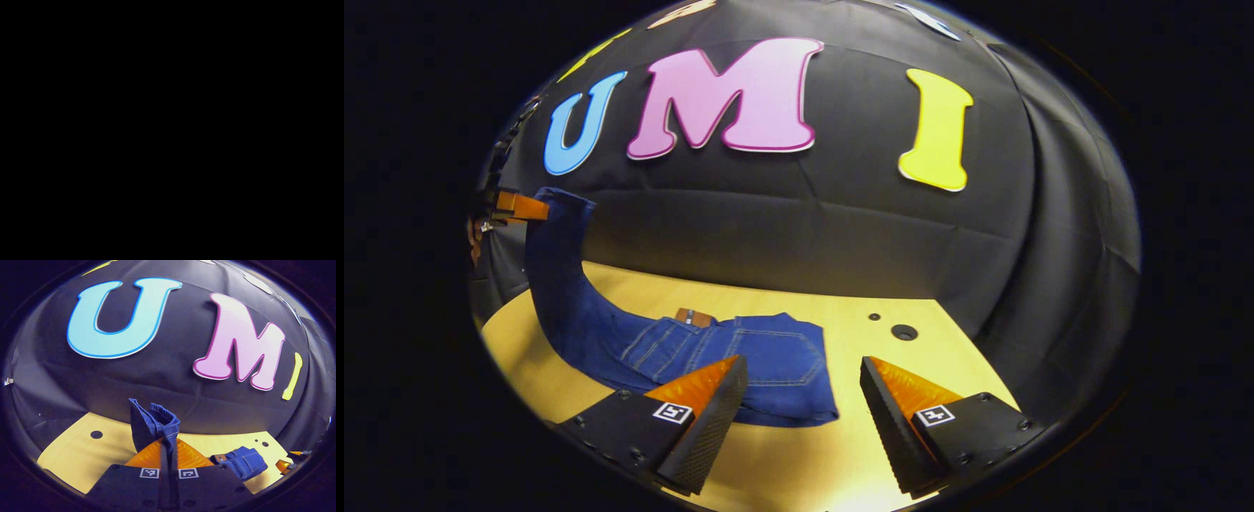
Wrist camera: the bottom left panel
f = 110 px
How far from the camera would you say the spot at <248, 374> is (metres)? Around 0.289 metres.
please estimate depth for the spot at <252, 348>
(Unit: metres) The spot at <252, 348> sits about 0.252 metres away.
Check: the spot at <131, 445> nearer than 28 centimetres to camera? No
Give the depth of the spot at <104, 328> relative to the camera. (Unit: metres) It's about 0.234 metres away.
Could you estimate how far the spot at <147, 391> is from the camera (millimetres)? 332 millimetres.
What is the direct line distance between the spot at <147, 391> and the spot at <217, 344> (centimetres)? Around 25.1 centimetres, point to point.
